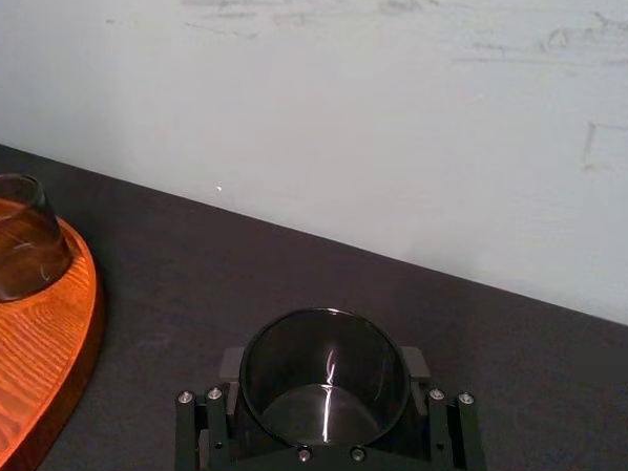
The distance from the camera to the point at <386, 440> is 15.2 cm.
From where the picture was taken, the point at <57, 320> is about 25.8 cm away.
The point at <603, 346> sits 25.9 cm from the camera.
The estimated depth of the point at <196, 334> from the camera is 25.8 cm.
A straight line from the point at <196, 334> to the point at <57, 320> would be 9.0 cm long.
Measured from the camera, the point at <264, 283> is 29.7 cm away.
